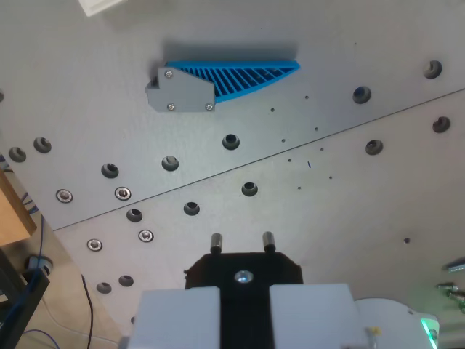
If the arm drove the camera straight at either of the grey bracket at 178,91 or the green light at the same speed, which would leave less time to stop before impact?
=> The grey bracket.
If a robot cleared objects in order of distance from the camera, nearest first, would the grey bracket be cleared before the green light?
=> Yes.
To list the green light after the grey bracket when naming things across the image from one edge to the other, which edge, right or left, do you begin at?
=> Left.
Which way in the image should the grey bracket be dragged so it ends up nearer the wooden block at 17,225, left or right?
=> Left.
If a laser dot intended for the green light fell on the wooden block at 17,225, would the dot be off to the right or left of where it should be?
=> Left.
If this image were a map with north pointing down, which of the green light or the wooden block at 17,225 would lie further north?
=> The green light.
